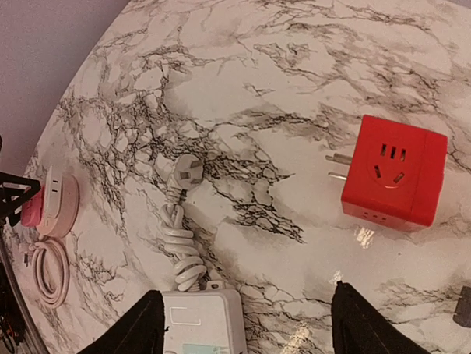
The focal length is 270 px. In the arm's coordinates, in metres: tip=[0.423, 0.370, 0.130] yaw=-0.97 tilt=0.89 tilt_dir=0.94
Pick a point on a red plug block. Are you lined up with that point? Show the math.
Red plug block: at (393, 185)
Where the gripper would land, going straight down: (301, 283)
Error right in the image ≈ 0.070 m
Error up in the image ≈ 0.054 m
Image right, in the arm's axes = (cos(yaw), sin(yaw)) = (cos(-0.97), sin(-0.97)) = (0.565, -0.825)
Image up, in the arm's axes = (-sin(yaw), cos(yaw)) = (0.825, 0.565)
Move = error right · image right + error up · image up = 0.070 · (0.565, -0.825) + 0.054 · (0.825, 0.565) = (0.084, -0.027) m
Target = tip + move = (0.423, 0.370) + (0.084, -0.027) = (0.507, 0.343) m
Distance to move = √(0.084² + (-0.027)²) = 0.088 m
Lined up (within 0.02 m)? 0.088 ≥ 0.02, so no
